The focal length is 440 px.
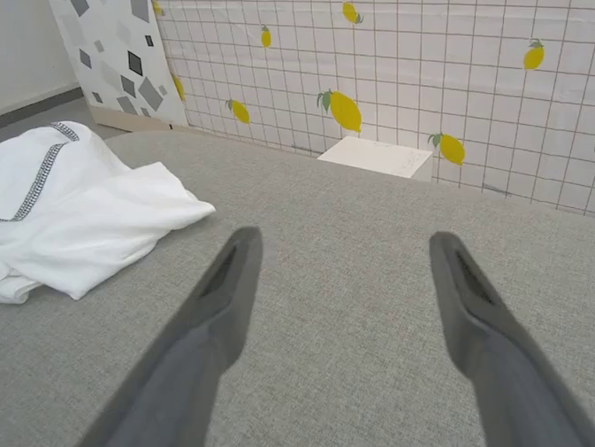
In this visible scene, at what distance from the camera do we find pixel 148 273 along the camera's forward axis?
12.50 inches

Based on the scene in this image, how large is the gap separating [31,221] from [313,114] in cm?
80.4

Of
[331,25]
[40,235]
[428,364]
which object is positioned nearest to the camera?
[428,364]

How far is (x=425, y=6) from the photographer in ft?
2.479

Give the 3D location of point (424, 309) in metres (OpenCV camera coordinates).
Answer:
(0.076, 0.051, 0.257)

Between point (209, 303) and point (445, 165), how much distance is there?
89.7cm

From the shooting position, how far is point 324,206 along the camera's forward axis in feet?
1.216

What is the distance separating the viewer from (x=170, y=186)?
362 mm

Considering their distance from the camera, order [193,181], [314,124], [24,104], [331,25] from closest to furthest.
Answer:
[193,181], [331,25], [314,124], [24,104]

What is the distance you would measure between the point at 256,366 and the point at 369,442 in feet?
0.235

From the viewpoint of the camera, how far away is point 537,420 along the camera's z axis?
0.062m

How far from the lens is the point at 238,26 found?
3.403 feet

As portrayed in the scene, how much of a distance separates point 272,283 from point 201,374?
8.66 inches

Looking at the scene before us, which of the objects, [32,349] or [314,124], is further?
[314,124]

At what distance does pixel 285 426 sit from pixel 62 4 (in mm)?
1624

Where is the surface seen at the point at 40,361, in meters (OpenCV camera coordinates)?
(-0.149, 0.080, 0.266)

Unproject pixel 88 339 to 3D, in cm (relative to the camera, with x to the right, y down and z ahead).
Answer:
(-12.5, 7.0, 27.4)

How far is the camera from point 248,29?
3.358ft

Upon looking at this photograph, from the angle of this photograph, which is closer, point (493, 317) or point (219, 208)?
point (493, 317)

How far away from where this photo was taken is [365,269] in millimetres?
295

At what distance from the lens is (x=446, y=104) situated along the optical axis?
83.2 centimetres

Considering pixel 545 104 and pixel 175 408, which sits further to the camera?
pixel 545 104

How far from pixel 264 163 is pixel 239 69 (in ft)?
2.398
